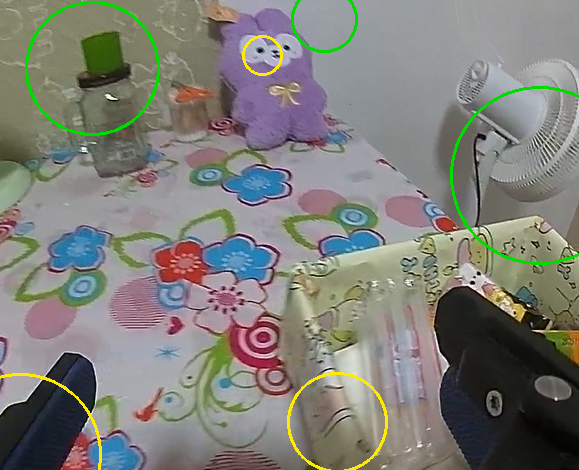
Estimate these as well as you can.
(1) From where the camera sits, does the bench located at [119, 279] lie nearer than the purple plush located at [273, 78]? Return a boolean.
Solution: True
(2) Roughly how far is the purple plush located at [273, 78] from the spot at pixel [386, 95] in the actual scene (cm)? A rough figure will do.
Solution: 30 cm
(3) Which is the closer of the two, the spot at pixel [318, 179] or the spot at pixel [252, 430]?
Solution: The spot at pixel [252, 430]
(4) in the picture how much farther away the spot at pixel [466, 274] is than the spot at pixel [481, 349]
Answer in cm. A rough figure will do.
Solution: 18 cm
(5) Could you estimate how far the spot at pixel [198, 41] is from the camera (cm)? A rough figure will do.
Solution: 62 cm
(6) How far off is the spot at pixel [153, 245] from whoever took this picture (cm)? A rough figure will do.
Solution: 42 cm
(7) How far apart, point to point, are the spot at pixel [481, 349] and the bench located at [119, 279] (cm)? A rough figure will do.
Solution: 36 cm
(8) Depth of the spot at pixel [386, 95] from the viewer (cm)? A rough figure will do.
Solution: 78 cm
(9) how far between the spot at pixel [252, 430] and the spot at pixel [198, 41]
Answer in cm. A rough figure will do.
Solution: 56 cm
